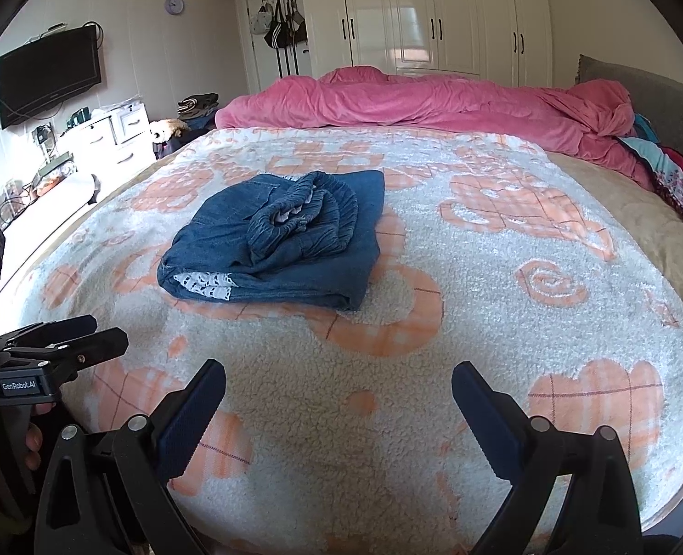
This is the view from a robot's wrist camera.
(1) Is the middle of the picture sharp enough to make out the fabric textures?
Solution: Yes, the fabric textures in the middle are fairly clear.
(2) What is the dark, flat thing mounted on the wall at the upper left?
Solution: A television
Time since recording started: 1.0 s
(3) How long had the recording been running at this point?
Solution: It had been running for 1.0 s.
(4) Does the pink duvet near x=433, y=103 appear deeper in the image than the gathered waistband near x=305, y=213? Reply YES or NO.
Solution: YES
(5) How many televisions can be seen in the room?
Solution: Just one
